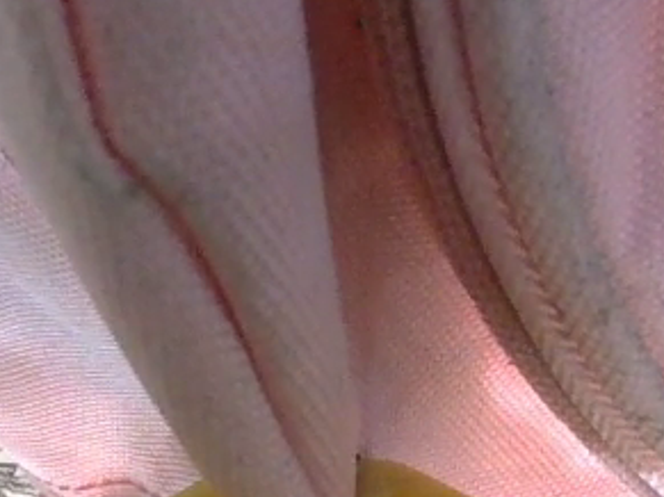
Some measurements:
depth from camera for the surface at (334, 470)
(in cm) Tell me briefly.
8.1 cm from the camera.

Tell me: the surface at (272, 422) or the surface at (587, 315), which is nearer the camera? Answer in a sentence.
The nearer one is the surface at (272, 422).

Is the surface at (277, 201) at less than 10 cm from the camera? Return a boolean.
true

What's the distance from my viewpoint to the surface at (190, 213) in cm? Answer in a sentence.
That's 7.3 cm.

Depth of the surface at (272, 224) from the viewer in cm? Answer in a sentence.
The surface at (272, 224) sits about 7.6 cm away.

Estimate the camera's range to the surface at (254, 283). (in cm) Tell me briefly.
7.5 cm.

